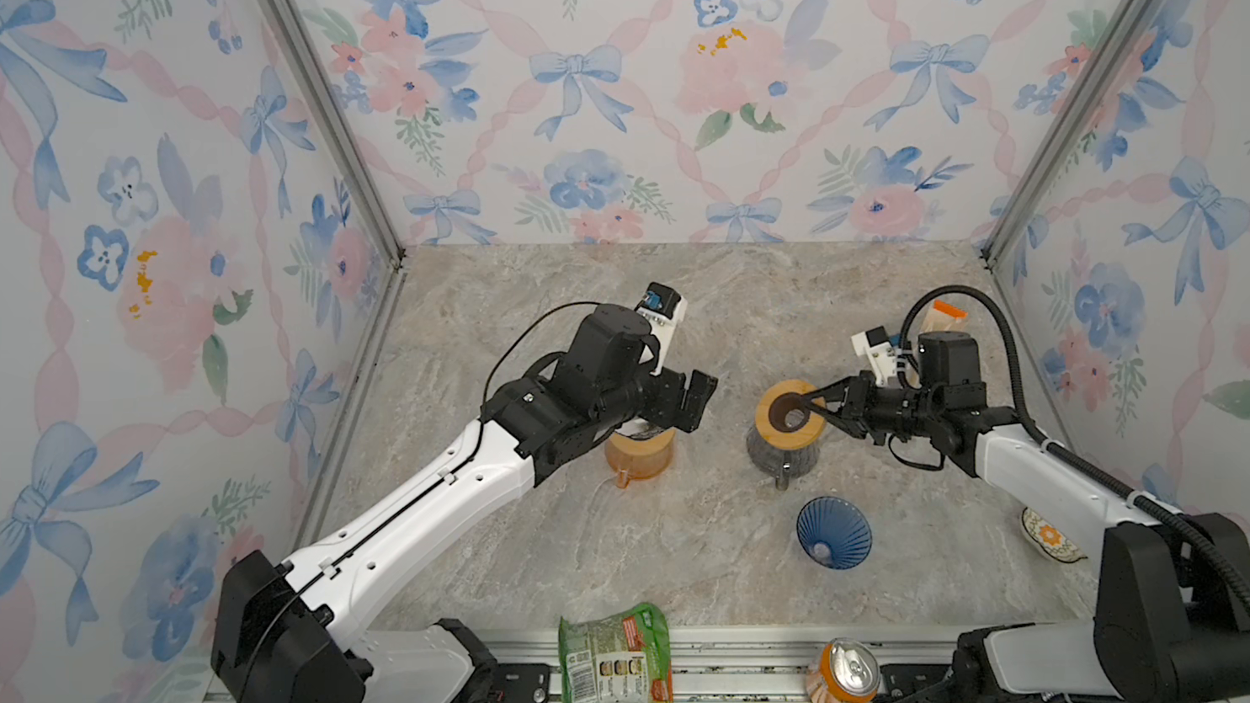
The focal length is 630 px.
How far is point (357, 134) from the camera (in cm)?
105.9
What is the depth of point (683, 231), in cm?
124.1
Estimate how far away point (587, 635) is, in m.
0.78
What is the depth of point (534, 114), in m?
1.04
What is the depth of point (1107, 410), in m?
0.96
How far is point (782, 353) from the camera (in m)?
1.08
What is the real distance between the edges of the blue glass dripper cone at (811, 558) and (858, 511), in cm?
9.9
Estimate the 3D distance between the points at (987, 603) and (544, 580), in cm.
58.8
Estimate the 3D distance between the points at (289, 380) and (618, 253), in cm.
59.5
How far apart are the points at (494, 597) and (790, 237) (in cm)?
83.0
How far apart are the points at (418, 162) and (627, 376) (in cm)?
73.6
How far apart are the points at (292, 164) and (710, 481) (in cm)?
77.8
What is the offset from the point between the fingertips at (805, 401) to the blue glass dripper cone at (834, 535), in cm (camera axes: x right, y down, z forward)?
3.6, 17.8, -1.6
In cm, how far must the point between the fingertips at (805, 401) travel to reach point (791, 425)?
3.9
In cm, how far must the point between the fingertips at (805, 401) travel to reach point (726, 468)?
17.2
